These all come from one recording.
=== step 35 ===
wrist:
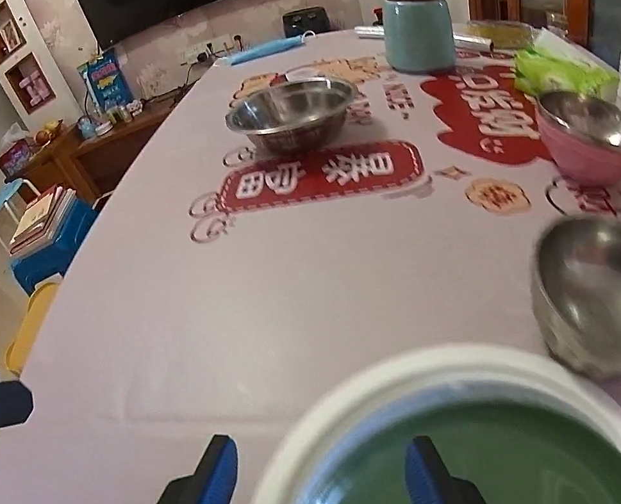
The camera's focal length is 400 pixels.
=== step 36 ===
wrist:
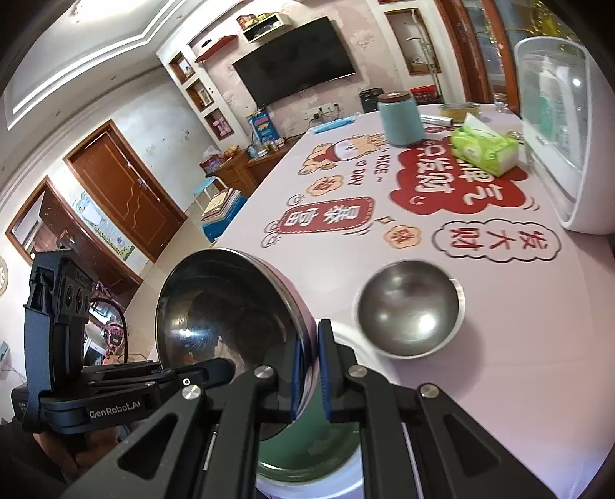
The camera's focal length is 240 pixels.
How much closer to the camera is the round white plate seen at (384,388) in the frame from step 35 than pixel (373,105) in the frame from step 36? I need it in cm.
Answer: 133.3 centimetres.
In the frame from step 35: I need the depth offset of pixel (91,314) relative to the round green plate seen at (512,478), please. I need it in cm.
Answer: 19.4 centimetres.
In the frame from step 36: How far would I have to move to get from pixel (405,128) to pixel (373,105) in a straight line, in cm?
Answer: 145.1 centimetres.
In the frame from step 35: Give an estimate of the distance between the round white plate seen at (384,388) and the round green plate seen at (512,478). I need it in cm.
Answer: 8.5 centimetres.
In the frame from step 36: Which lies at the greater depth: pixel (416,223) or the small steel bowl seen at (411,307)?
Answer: Pixel (416,223).
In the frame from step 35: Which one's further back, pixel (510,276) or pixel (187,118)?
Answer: Pixel (187,118).
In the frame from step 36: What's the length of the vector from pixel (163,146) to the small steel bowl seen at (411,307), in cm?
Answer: 395.4 centimetres.
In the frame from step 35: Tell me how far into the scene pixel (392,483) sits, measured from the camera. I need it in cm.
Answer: 15.5 centimetres.
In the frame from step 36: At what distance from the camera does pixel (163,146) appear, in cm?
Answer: 278.3 centimetres.
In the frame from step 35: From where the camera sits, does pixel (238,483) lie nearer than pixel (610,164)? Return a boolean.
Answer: True
